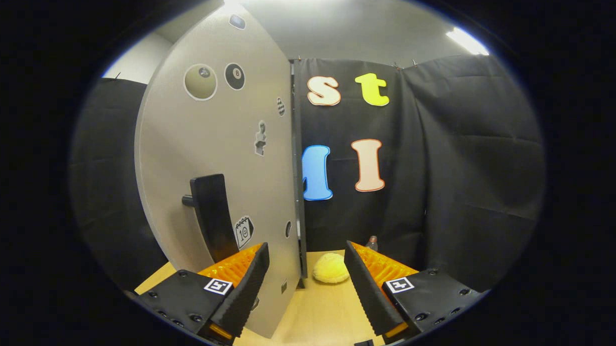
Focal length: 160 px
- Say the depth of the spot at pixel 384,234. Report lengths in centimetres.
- 77.6 centimetres or so.
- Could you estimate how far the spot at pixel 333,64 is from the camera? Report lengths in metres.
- It's roughly 0.736 metres from the lens.
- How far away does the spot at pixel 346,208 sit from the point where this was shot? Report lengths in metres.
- It's about 0.782 metres away.
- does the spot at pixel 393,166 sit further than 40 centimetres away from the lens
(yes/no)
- Yes.
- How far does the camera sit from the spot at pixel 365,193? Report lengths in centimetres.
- Depth: 77.3 centimetres.
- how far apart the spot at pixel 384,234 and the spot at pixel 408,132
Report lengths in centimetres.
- About 64.8 centimetres.
